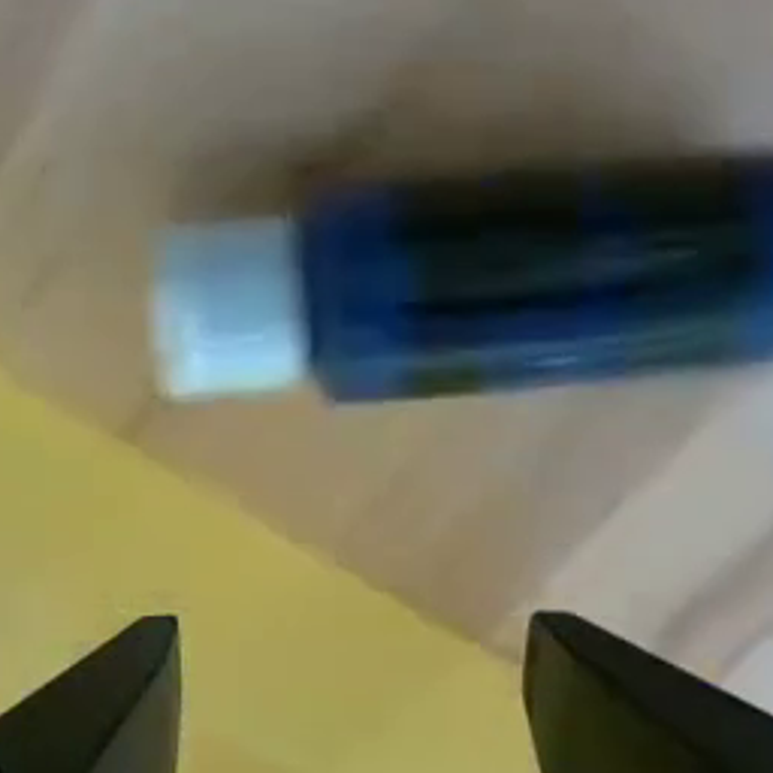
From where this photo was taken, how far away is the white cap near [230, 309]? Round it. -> 6 in
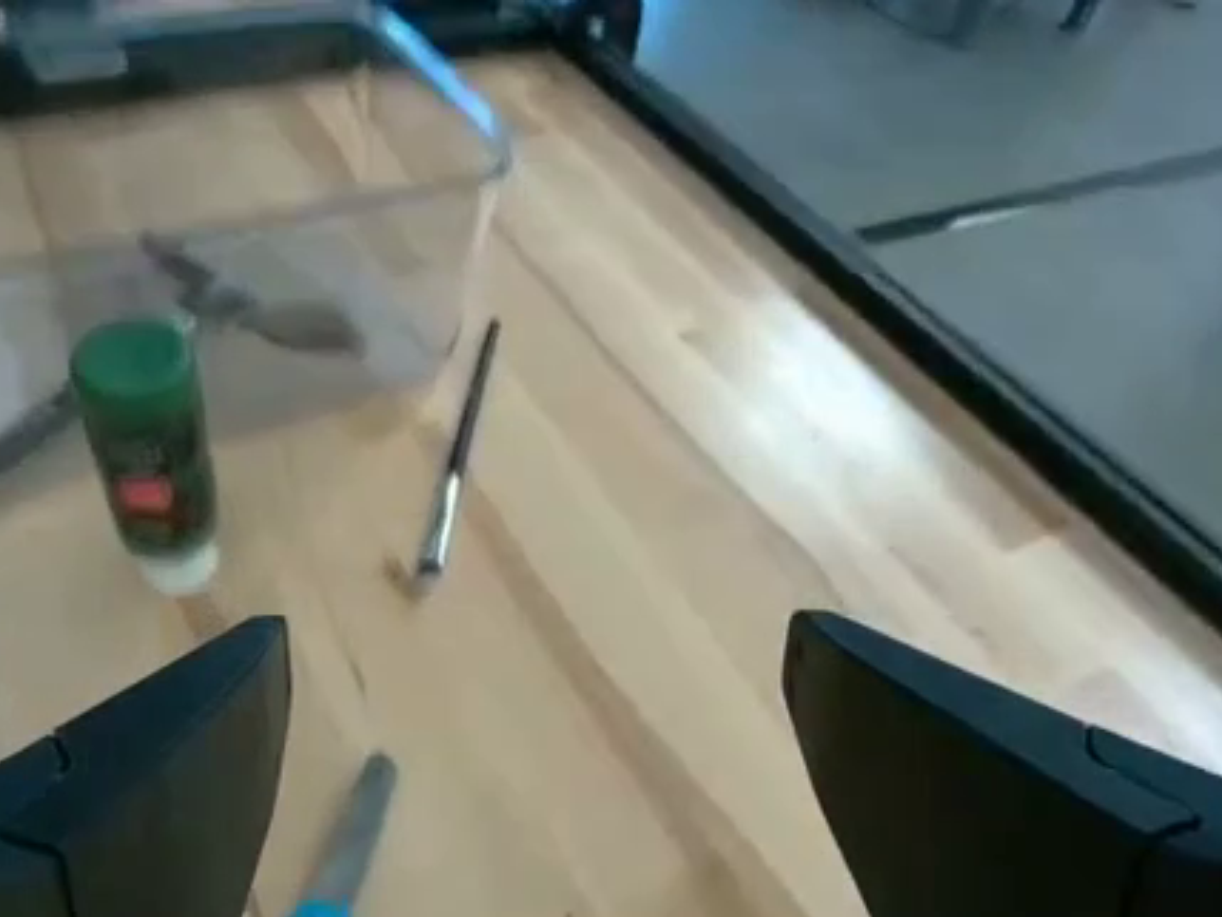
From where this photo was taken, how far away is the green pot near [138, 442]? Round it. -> 10 in
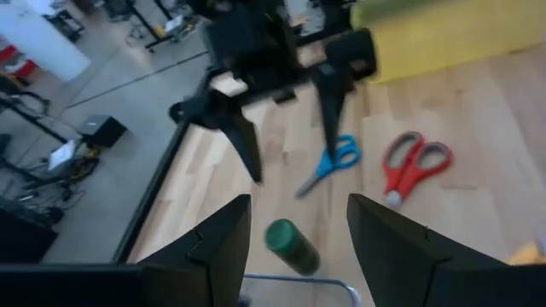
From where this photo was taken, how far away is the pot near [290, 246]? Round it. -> 10 in
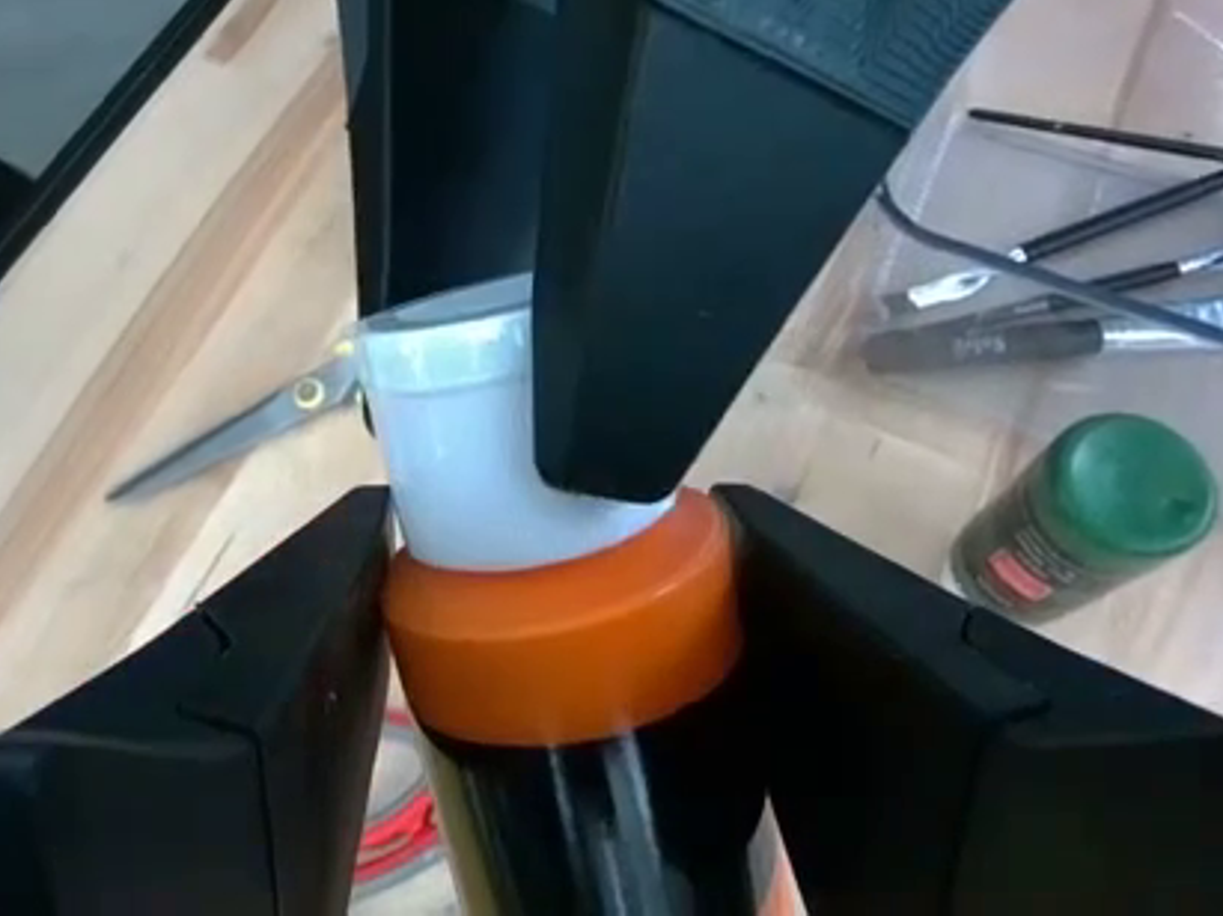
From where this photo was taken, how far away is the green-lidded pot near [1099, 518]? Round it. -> 8 in
